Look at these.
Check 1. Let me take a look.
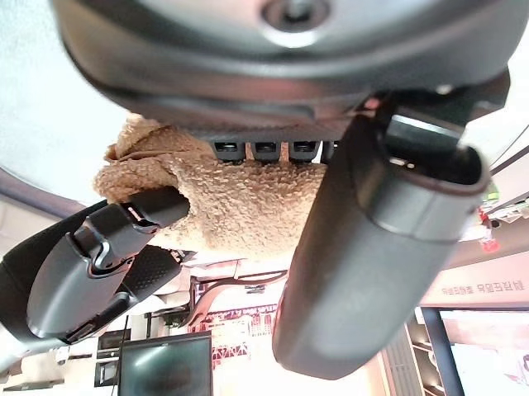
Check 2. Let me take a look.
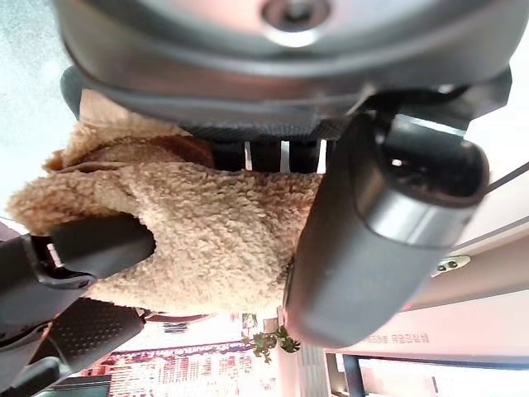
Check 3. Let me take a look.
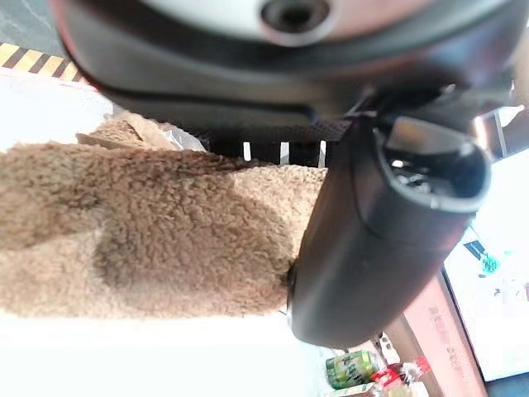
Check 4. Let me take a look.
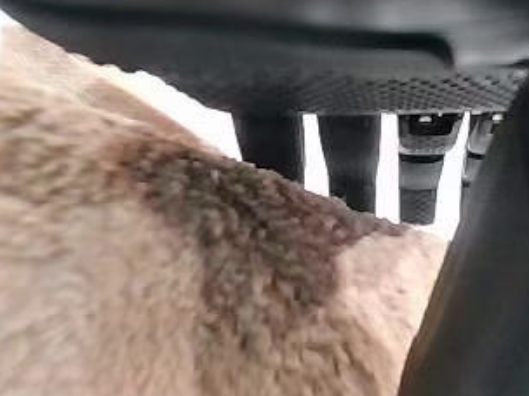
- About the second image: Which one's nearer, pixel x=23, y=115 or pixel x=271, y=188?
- Pixel x=271, y=188.
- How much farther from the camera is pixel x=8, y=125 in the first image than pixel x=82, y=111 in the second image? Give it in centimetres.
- 68.0 cm.
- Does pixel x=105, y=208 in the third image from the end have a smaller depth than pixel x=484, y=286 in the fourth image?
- No.
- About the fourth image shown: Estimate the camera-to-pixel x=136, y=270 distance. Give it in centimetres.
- 10.1 cm.
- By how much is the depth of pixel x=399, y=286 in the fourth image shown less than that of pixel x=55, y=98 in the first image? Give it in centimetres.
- 61.2 cm.
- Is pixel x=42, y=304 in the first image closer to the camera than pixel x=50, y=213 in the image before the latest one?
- No.
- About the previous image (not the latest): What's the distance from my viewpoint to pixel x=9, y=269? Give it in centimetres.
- 9.7 cm.
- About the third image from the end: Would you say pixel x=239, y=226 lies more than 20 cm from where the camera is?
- No.
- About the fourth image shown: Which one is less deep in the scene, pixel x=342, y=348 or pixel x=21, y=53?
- Pixel x=342, y=348.
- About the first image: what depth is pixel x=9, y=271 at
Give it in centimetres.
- 16.7 cm.
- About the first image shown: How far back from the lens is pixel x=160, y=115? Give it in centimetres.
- 6.6 cm.
